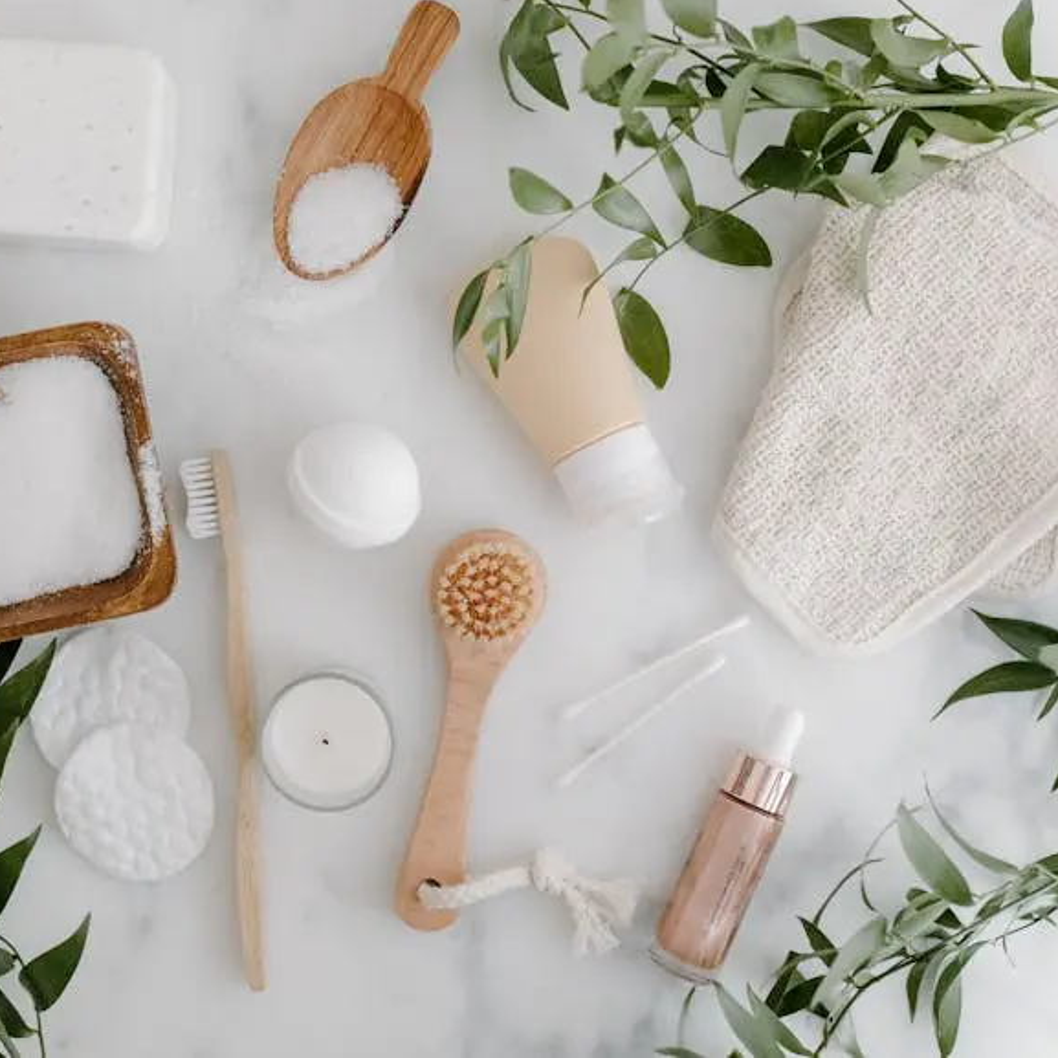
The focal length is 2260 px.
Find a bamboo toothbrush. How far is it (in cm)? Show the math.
Pixel: (241, 690)
Edge pixels: (215, 451), (263, 987)
Size in the image = √((263 - 215)² + (987 - 451)²) = 538 px
Real size ≈ 19.0 cm
Depth = focal length · real size / size in the image = 2260 · 19.0 / 538 = 79.8 cm
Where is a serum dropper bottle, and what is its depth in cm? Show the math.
Pixel: (730, 855)
Edge pixels: (677, 974), (793, 710)
Size in the image = √((793 - 677)² + (974 - 710)²) = 288 px
Real size ≈ 10.1 cm
Depth = focal length · real size / size in the image = 2260 · 10.1 / 288 = 79.3 cm
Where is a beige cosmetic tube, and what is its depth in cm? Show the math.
Pixel: (578, 391)
Edge pixels: (530, 244), (629, 523)
Size in the image = √((629 - 530)² + (523 - 244)²) = 296 px
Real size ≈ 10.2 cm
Depth = focal length · real size / size in the image = 2260 · 10.2 / 296 = 77.9 cm
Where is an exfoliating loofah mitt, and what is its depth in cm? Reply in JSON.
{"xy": [961, 415], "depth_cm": 79.3}
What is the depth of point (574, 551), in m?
0.81
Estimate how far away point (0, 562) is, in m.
0.76
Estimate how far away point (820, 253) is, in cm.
79.6
